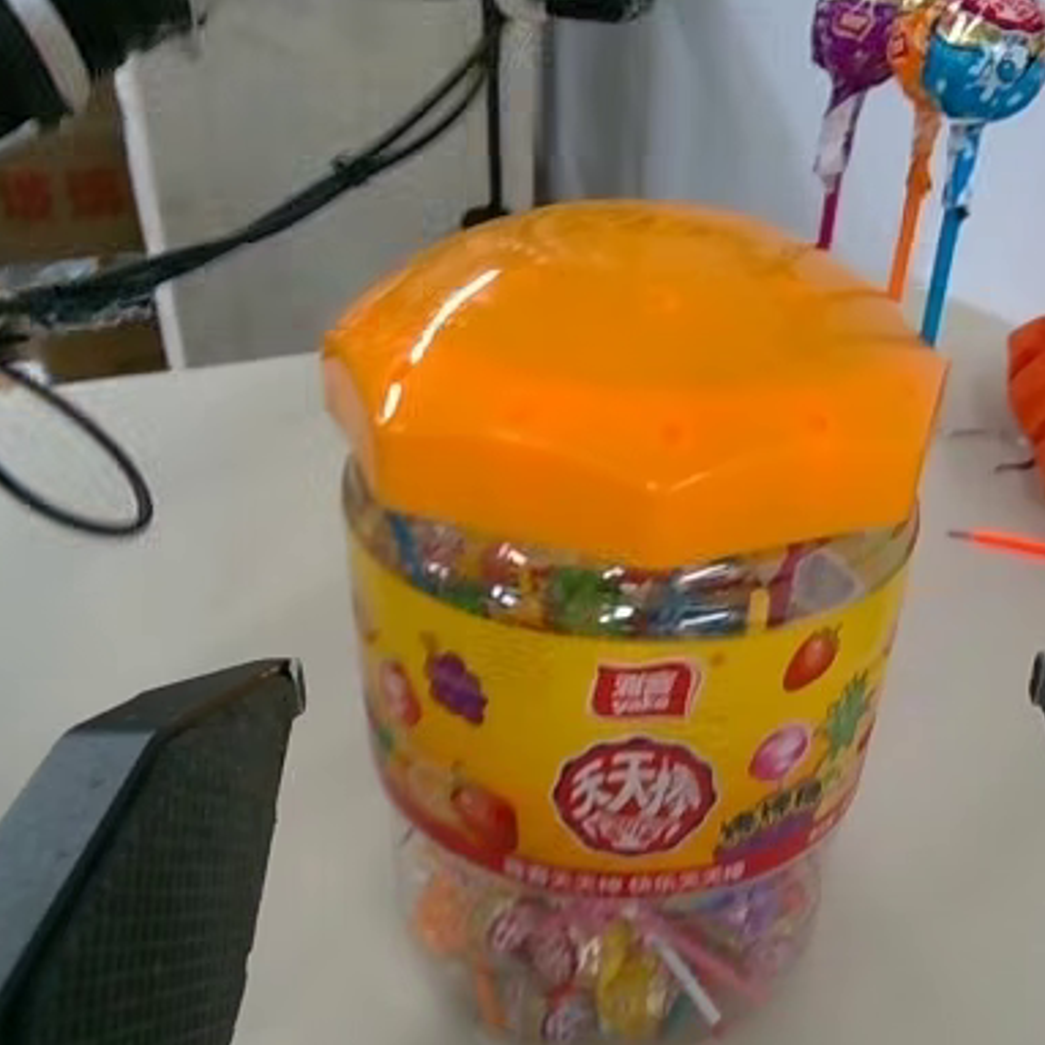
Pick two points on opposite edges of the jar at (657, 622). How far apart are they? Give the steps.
Physical size ≈ 12.8 cm
Opposite edges: (361, 658), (900, 594)
Size in pixels = √((900 − 361)² + (658 − 594)²) = 543 px
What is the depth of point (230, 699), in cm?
8.7
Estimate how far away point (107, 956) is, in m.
0.065
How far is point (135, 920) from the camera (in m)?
0.068
